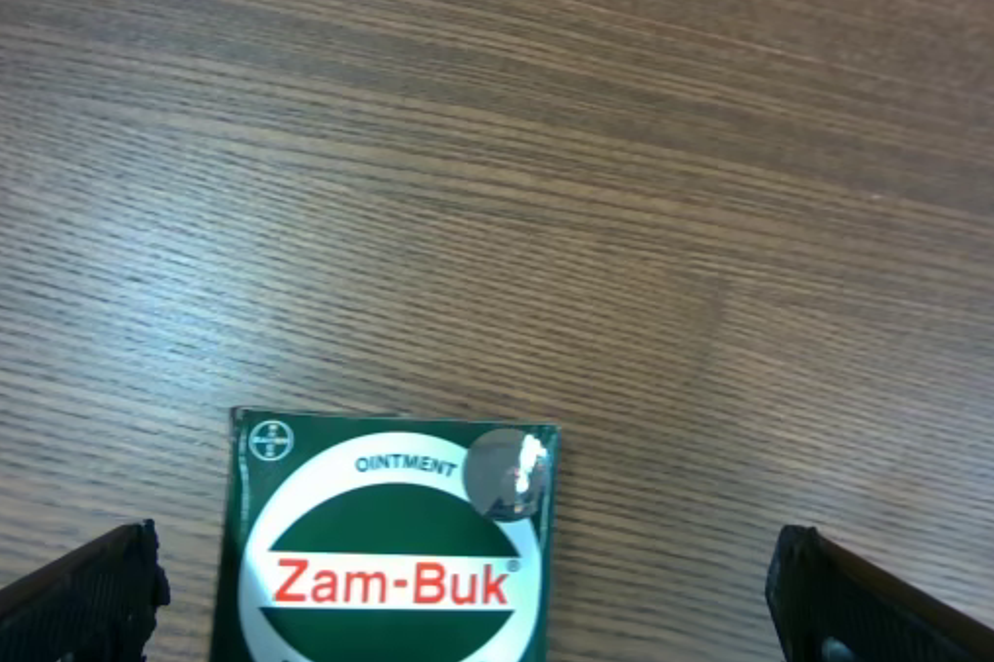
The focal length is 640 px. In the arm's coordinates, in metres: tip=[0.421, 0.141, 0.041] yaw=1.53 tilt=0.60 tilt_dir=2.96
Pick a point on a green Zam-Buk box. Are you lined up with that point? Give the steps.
Green Zam-Buk box: at (386, 549)
Going straight down, the gripper lands at: (451, 530)
Offset right in the picture: about -0.012 m
Offset up in the picture: about -0.002 m
Picture right, in the arm's axes = (cos(yaw), sin(yaw)) = (cos(1.53), sin(1.53)) = (0.041, 0.999)
Picture up, in the arm's axes = (-sin(yaw), cos(yaw)) = (-0.999, 0.041)
Move = offset right * picture right + offset up * picture up = -0.012 * (0.041, 0.999) + (-0.002) * (-0.999, 0.041) = (0.002, -0.012) m
Goal = tip + move = (0.421, 0.141) + (0.002, -0.012) = (0.423, 0.129) m
Distance to move = sqrt(0.002^2 + (-0.012)^2) = 0.012 m
Lined up (within 0.02 m)? 0.012 < 0.02, so yes
